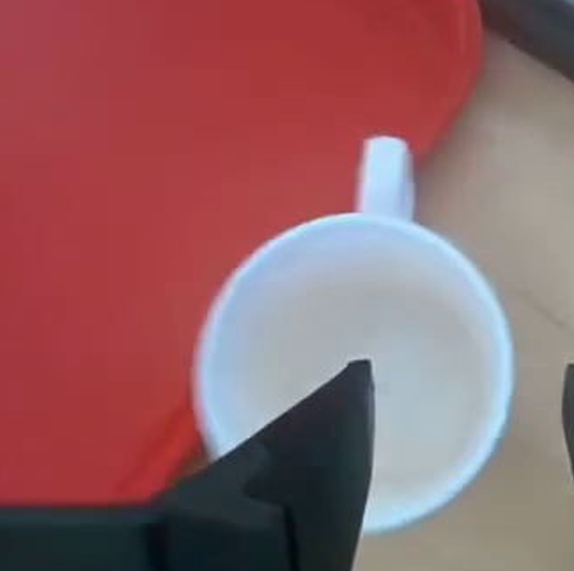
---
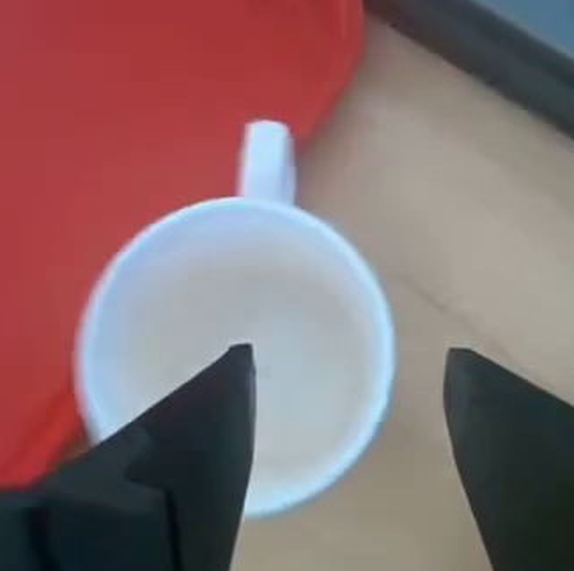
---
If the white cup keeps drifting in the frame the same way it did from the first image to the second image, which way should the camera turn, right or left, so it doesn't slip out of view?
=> left
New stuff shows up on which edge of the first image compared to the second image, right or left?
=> left
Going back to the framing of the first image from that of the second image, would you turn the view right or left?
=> left
